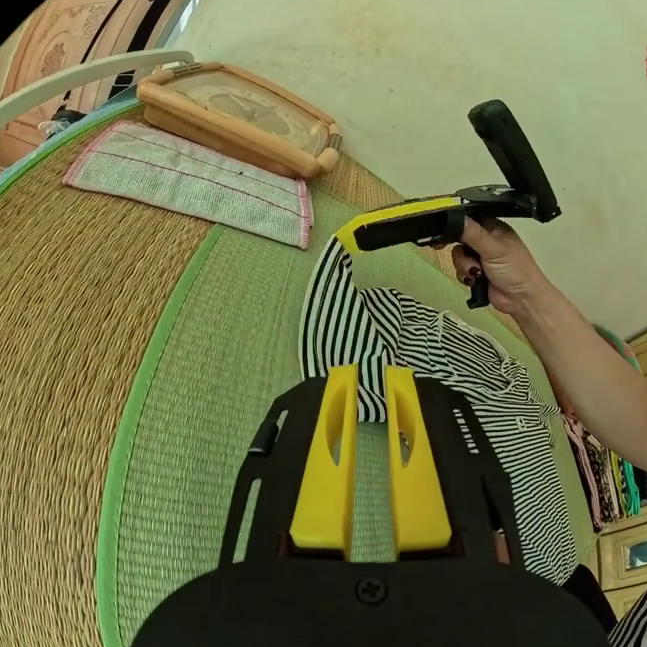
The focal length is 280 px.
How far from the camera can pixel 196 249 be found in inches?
13.99

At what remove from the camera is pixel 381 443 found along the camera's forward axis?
1.097ft

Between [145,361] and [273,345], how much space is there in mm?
146

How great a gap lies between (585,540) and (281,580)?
4.058ft

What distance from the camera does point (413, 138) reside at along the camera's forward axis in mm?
787

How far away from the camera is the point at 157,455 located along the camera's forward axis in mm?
203

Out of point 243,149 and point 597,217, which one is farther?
point 597,217

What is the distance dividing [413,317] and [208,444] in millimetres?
431

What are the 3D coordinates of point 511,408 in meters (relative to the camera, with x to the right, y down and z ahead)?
(0.481, 0.205, 0.591)

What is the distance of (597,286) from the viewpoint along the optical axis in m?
1.042

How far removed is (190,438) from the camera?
225 mm

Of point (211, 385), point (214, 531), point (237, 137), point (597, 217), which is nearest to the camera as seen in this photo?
point (214, 531)

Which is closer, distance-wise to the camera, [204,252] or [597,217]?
[204,252]

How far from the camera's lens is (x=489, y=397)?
552 millimetres

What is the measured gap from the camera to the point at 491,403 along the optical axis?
1.786ft

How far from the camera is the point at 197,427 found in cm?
23.5

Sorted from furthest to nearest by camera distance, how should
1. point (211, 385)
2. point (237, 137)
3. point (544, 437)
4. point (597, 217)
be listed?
1. point (597, 217)
2. point (544, 437)
3. point (237, 137)
4. point (211, 385)

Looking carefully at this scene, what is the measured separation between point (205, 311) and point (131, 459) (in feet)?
0.568

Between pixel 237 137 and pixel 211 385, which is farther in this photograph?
pixel 237 137

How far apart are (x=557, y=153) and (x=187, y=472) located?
4.132 ft

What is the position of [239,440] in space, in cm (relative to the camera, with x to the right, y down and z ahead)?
(-8.4, 10.8, 25.0)

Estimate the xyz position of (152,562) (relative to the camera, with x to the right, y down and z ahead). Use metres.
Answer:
(-0.146, 0.173, 0.146)

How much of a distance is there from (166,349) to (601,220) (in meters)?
1.493
